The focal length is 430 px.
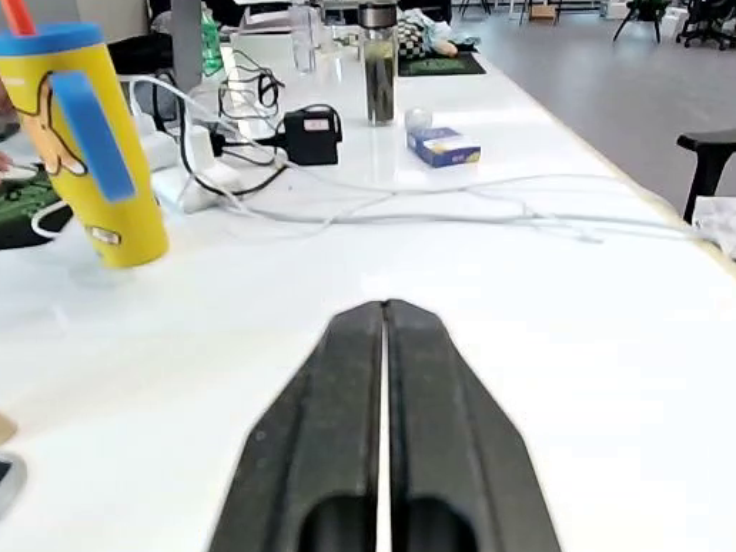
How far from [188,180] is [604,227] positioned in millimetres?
529

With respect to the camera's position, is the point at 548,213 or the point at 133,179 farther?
the point at 548,213

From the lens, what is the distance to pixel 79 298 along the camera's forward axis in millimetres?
449

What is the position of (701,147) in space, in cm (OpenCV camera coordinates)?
(75.5, -29.0, 99.1)

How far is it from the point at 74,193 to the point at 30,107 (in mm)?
75

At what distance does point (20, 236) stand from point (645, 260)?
743 mm

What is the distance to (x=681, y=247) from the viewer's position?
475mm

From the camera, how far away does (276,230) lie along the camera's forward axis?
552 millimetres

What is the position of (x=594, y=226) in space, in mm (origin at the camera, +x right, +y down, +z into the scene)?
(270, -59, 519)

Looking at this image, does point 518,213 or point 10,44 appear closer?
point 10,44

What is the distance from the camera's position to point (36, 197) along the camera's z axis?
0.65 meters

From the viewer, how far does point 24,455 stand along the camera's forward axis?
11.47 inches

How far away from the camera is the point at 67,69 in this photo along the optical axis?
1.155ft

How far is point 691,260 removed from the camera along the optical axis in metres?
0.45

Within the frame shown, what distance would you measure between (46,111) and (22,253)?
257 mm

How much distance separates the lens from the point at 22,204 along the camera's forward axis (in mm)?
631

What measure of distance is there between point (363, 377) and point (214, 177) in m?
0.61

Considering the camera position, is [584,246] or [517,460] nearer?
[517,460]

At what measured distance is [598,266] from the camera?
45.3 cm

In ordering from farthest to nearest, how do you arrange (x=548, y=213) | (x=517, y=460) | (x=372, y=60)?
1. (x=372, y=60)
2. (x=548, y=213)
3. (x=517, y=460)

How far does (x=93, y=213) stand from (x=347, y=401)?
0.44 metres

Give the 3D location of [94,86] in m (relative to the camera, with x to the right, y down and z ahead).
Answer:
(-0.225, -0.156, 0.368)

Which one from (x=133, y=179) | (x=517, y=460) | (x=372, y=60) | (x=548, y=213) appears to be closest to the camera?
(x=517, y=460)
